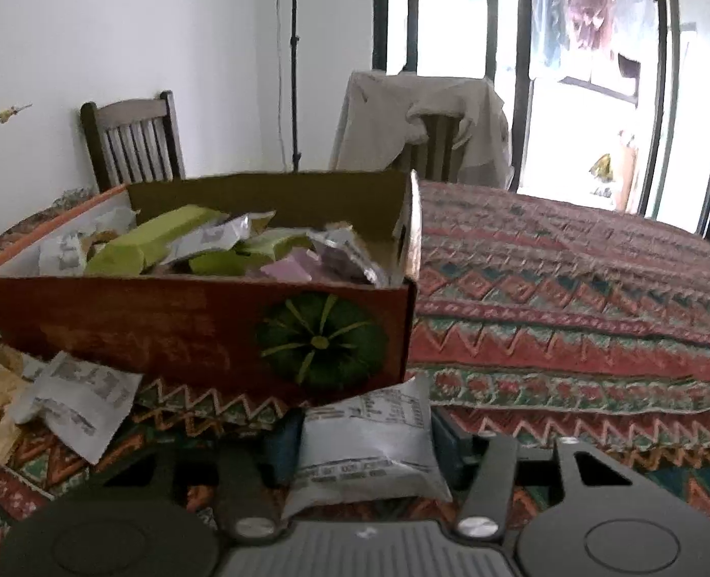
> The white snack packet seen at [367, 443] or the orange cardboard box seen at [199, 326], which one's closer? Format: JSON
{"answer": "white snack packet"}
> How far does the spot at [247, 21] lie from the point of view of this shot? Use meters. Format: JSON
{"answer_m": 1.471}
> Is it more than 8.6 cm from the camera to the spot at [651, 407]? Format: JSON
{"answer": true}
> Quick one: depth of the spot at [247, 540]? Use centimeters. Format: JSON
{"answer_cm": 4.9}
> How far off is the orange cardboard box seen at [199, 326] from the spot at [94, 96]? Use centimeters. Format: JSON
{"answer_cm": 99.9}
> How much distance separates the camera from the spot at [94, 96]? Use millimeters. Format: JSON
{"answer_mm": 735}
